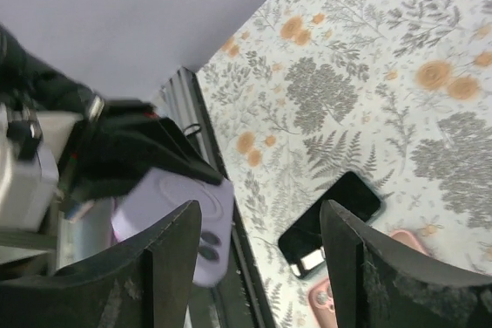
- Must the jaws be moved left so they line up with the phone case at pixel 321,303? Format: JSON
- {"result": false}
- how far do I still have to push forward to be even with the phone case at pixel 321,303
Use centimetres. A rough figure will do. Format: JSON
- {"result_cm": 6}
